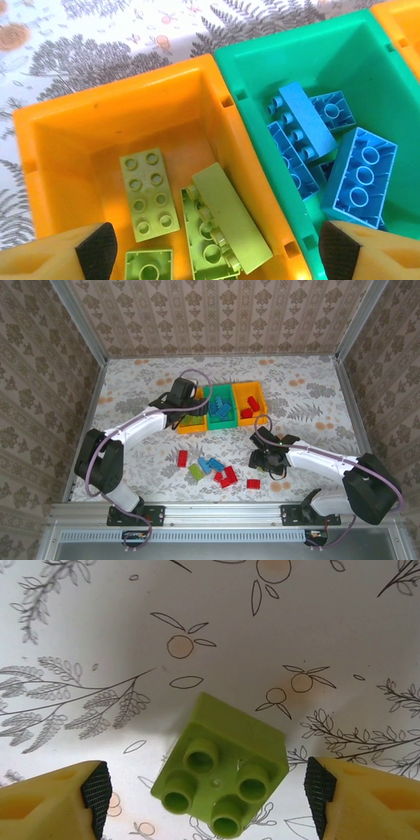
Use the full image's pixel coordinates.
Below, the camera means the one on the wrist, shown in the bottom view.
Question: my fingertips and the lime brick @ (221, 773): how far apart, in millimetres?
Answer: 8 millimetres

